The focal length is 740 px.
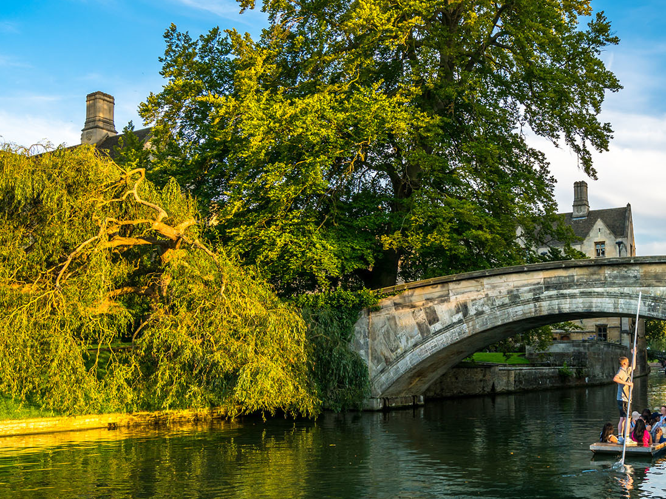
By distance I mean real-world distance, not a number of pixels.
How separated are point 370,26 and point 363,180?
164 inches

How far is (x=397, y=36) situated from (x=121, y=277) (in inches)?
336

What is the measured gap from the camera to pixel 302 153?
18466 mm

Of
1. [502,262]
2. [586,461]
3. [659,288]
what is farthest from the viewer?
[502,262]

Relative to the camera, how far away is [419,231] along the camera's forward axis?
60.5 ft

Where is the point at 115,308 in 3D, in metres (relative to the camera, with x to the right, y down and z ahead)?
(-4.34, 1.24, 15.85)

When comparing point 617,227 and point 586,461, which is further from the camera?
point 617,227

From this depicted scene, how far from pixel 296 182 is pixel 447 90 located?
4.51 m

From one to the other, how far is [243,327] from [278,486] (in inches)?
242

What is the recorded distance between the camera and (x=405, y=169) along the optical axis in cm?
2005

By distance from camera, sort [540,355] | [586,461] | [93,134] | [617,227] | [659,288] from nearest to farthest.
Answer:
[586,461], [659,288], [540,355], [93,134], [617,227]

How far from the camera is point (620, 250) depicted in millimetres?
52284

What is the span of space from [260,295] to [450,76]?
796 centimetres

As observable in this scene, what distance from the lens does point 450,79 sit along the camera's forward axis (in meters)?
19.9

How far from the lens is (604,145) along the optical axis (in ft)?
66.3

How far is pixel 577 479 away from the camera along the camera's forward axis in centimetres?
1036

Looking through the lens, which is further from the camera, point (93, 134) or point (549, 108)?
point (93, 134)

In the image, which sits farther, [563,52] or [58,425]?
[563,52]

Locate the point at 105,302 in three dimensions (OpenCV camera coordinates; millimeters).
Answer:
(-4486, 1106, 15706)

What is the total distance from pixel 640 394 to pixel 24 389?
23.4m

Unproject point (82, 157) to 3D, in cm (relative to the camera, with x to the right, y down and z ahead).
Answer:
(-526, -192, 1705)

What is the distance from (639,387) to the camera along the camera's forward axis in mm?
33559

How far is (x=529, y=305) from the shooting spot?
17.7m
